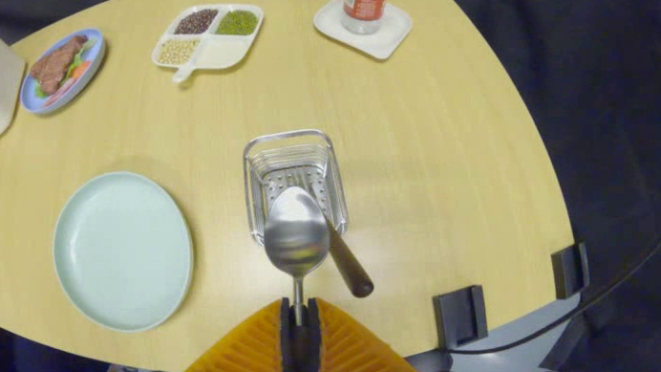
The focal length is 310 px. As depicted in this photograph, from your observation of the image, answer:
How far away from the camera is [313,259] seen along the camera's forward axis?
136 mm

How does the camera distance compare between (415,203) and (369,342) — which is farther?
(415,203)

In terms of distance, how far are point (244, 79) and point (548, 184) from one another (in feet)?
1.433

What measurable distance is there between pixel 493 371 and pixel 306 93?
746 millimetres

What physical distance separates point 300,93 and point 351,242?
0.217m

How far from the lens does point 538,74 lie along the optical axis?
26.29 inches

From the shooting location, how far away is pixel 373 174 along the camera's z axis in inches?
13.19

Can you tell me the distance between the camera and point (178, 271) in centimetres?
28.8

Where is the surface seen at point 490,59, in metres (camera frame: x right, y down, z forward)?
(0.257, -0.222, 0.399)

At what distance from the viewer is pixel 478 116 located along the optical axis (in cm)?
36.3

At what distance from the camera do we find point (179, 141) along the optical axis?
347 millimetres

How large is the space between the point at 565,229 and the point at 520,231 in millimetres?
81

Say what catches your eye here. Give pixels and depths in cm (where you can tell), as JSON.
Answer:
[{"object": "pale green plate", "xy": [124, 250], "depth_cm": 29.4}, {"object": "metal spoon", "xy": [296, 235]}, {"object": "wire cutlery holder", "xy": [265, 153]}, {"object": "dark wooden handle", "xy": [351, 268], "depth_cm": 16.9}, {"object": "white coaster", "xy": [394, 36], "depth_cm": 39.4}]

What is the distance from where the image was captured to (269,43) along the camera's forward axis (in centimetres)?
39.9

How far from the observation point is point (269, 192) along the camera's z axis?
31.6 cm

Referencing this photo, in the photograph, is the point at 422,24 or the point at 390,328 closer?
the point at 390,328

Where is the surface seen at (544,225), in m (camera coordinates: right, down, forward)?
(0.267, 0.060, 0.312)

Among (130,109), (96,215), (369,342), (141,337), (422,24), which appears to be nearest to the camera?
(369,342)
